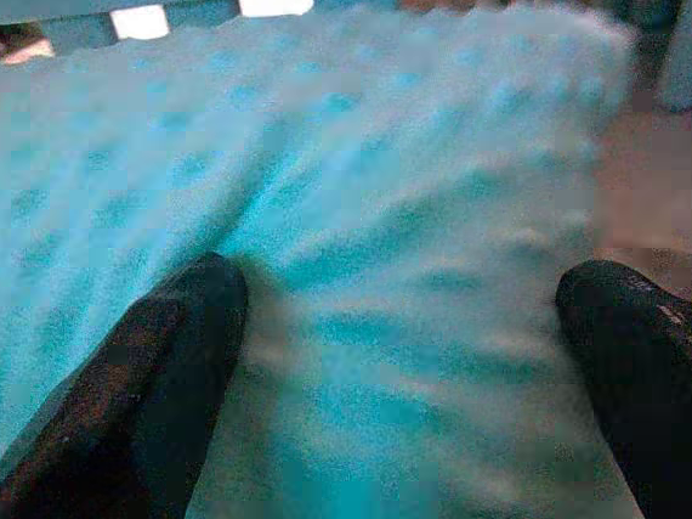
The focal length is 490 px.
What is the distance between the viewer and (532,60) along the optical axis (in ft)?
0.498

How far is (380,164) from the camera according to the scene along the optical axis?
0.368ft

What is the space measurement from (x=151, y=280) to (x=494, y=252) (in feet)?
0.232

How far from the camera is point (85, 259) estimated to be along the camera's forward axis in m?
0.105

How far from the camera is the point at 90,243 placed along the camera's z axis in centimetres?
10.7

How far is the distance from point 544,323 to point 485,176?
0.117ft

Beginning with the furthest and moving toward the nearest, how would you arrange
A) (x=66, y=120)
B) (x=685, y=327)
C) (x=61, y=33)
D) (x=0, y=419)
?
(x=61, y=33) > (x=66, y=120) > (x=0, y=419) > (x=685, y=327)

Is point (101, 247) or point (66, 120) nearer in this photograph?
point (101, 247)

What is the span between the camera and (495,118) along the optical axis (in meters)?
0.125

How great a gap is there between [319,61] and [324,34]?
28 millimetres

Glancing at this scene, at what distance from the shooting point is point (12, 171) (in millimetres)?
124

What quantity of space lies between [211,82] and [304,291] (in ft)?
0.259

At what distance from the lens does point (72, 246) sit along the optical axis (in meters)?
0.107

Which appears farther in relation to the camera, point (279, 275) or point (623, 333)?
point (279, 275)

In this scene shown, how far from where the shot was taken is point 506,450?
0.088 metres

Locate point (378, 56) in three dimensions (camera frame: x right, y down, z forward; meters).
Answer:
(0.011, -0.066, 0.158)

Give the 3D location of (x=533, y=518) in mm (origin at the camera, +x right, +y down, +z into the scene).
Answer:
(34, 46, 89)

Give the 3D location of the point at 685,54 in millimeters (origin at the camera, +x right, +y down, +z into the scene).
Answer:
(595, -360, 837)

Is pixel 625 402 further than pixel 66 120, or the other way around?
pixel 66 120

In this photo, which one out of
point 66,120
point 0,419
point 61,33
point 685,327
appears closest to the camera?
point 685,327

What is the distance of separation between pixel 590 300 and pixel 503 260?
19 mm

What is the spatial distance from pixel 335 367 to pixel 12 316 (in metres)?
0.067

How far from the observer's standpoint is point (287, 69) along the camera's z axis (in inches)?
5.83
